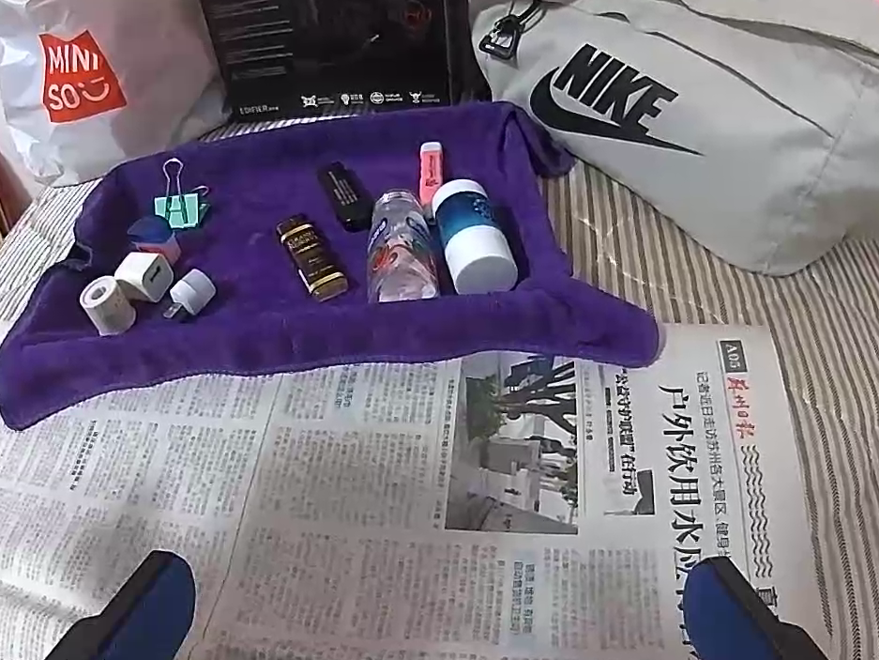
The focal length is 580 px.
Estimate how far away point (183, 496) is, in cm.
27.5
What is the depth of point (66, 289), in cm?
33.7
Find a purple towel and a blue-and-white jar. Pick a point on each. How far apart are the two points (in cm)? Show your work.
Purple towel: at (260, 327), depth ≈ 28.9 cm
Blue-and-white jar: at (473, 236), depth ≈ 30.8 cm
Offset in the image plane ≈ 12.3 cm
Depth offset = 30.8 − 28.9 = 1.9 cm
Distance = √(offset in the image plane² + depth offset²) = √(12.3² + 1.9²) = 12.4 cm
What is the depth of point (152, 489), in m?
0.278
